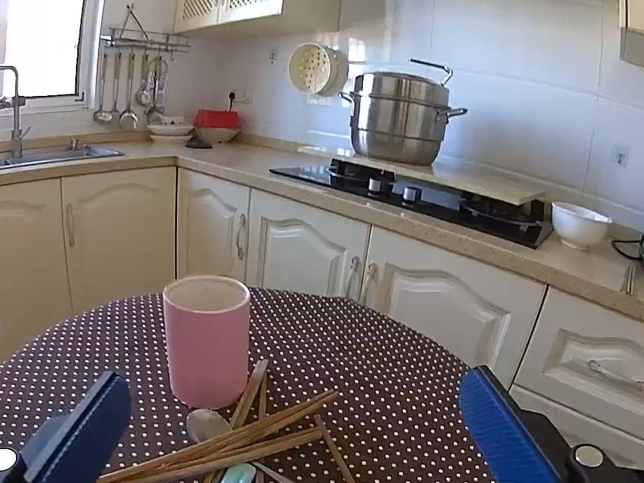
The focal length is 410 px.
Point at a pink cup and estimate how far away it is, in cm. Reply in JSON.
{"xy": [198, 322], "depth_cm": 34.0}
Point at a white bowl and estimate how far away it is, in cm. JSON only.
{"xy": [579, 228], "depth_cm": 72.3}
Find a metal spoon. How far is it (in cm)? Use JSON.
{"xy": [202, 424], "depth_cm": 31.9}
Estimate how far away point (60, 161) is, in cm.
112.1
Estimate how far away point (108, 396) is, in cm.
9.3
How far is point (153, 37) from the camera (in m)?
1.657
